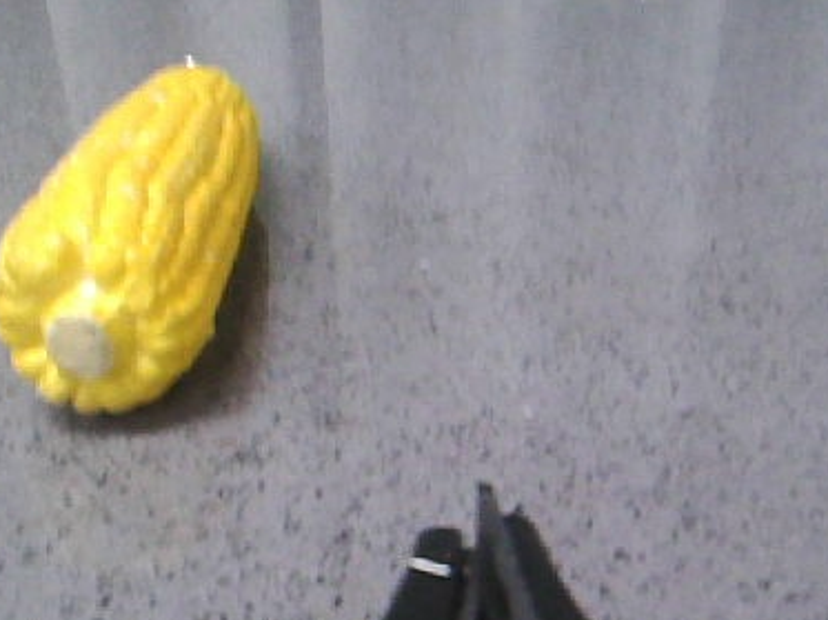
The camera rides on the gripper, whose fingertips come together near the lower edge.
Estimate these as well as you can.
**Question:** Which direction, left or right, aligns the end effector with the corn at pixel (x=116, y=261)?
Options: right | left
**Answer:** left

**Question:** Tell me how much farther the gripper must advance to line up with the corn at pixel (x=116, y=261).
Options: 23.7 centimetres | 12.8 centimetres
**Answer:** 12.8 centimetres

